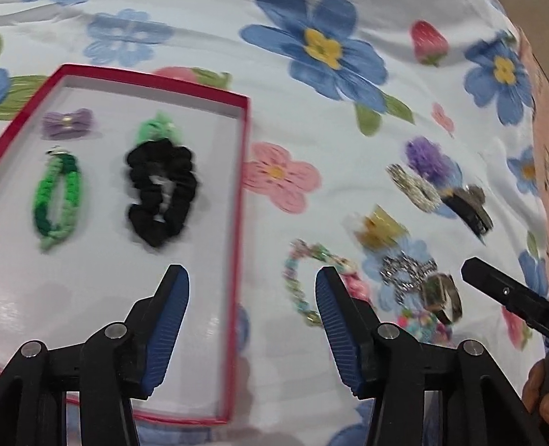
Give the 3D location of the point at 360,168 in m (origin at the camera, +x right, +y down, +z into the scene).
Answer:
(0.101, -0.062, 0.341)

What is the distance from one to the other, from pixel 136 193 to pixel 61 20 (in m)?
0.281

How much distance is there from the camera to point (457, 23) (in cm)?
49.4

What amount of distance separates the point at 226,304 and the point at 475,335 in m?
0.282

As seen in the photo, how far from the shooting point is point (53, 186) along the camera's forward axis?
0.621 ft

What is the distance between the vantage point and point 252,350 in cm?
19.4

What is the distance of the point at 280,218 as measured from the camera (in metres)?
0.264

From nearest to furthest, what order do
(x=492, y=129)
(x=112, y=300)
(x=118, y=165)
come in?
(x=112, y=300) → (x=118, y=165) → (x=492, y=129)

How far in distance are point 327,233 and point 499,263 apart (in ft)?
1.109

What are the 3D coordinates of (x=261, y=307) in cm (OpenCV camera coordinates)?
(-0.9, 6.1, 21.4)

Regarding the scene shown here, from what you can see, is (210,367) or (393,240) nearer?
(210,367)

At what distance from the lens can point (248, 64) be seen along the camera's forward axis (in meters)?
0.343

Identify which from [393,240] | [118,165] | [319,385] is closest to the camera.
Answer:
[319,385]

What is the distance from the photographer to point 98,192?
8.27 inches

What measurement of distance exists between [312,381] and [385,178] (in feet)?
0.827

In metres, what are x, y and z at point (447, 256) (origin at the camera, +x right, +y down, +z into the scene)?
(0.215, 0.045, 0.332)

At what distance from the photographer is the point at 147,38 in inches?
11.91

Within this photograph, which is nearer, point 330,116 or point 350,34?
point 330,116

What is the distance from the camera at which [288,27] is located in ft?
1.363

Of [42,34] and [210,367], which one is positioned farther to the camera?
[42,34]

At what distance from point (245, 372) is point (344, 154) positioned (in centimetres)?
25.8

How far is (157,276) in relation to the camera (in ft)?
0.646

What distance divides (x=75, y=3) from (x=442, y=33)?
703mm
